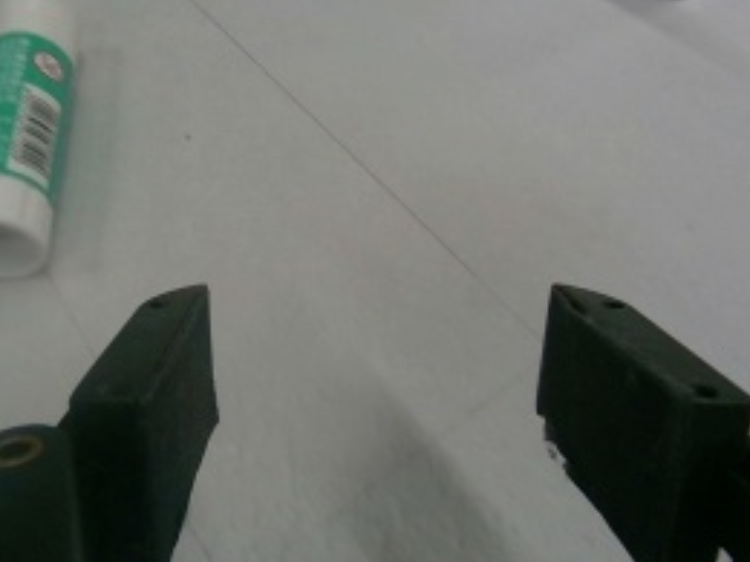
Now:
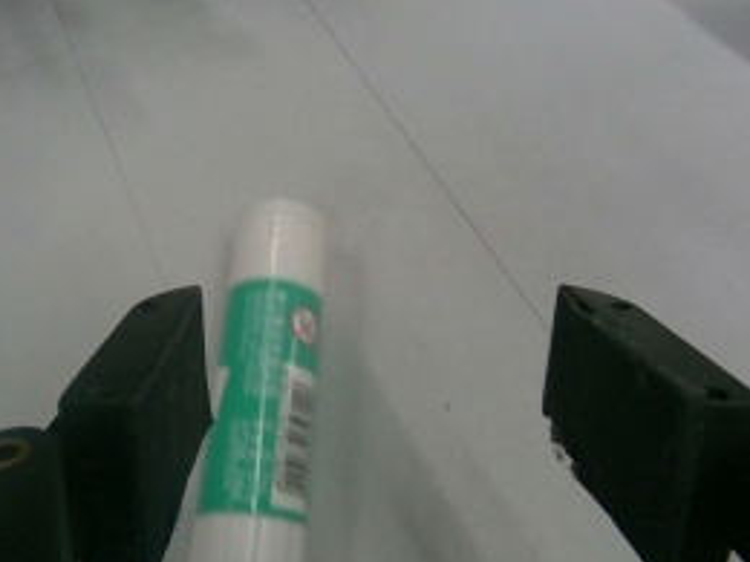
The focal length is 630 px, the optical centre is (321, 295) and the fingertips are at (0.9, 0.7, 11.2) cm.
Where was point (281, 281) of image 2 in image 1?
[27, 33]
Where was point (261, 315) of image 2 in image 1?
[5, 54]
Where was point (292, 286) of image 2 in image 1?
[37, 38]
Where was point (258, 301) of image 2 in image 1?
[4, 46]
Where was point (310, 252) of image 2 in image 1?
[57, 20]
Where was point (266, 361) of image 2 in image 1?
[7, 80]
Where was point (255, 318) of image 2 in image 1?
[0, 56]
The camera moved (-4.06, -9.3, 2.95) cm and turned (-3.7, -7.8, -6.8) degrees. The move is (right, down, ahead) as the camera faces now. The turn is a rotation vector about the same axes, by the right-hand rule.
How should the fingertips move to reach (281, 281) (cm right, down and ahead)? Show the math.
Match in image 1: (27, 33)
Lens distortion: small
With the camera's turn undone = (27, 33) rotated by (3.7, 7.8, 6.8) degrees = (153, -29)
Parallax in y = -29 - 281 = -310 px
Pixels from centre = -29 - 295 = -324 px
Depth = (focal length · move down - pixels from centre · move ahead) / parallax = (630 · (-9.3) - (-324) · 2.95) / (-310) = (-5859 - (-955.8)) / (-310) = -4903.2 / (-310) = 15.8 cm
Right of the camera = (x - centre x) · depth / focal length = (281 - 321) · 15.8 / 630 = -1.0 cm
Down from the camera = (y - centre y) · depth / focal length = (281 - 295) · 15.8 / 630 = -0.4 cm
From the fingertips = (right, down, depth) - fingertips = (-1.0, -0.4, 15.8) - (0.9, 0.7, 11.2) = (-1.9, -1.1, 4.6) cm
Between the fingers? no
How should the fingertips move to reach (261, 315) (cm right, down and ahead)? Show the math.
Match in image 1: (5, 54)
Lens distortion: small
With the camera's turn undone = (5, 54) rotated by (3.7, 7.8, 6.8) degrees = (130, -10)
Parallax in y = -10 - 315 = -325 px
Pixels from centre = -10 - 295 = -305 px
Depth = (focal length · move down - pixels from centre · move ahead) / parallax = (630 · (-9.3) - (-305) · 2.95) / (-325) = (-5859 - (-899.75)) / (-325) = -4959.25 / (-325) = 15.3 cm
Right of the camera = (x - centre x) · depth / focal length = (261 - 321) · 15.3 / 630 = -1.5 cm
Down from the camera = (y - centre y) · depth / focal length = (315 - 295) · 15.3 / 630 = 0.5 cm
From the fingertips = (right, down, depth) - fingertips = (-1.5, 0.5, 15.3) - (0.9, 0.7, 11.2) = (-2.4, -0.2, 4.1) cm
Between the fingers? no
